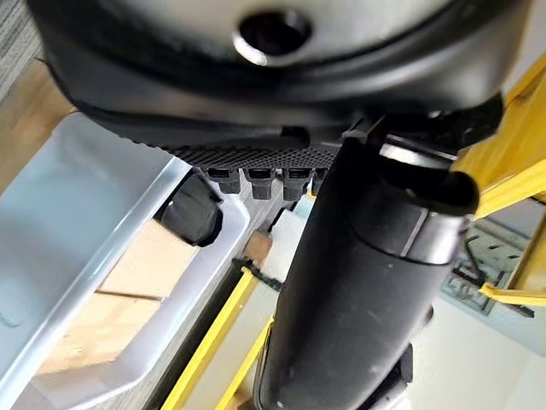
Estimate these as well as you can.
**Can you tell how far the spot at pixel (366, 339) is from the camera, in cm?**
around 6.8 cm

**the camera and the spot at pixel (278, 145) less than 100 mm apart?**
yep

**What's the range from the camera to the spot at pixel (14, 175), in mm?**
around 511 mm

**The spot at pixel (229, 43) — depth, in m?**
around 0.040 m

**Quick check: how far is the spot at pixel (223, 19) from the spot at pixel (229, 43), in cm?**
around 0.3 cm

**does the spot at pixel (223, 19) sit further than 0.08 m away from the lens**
nope

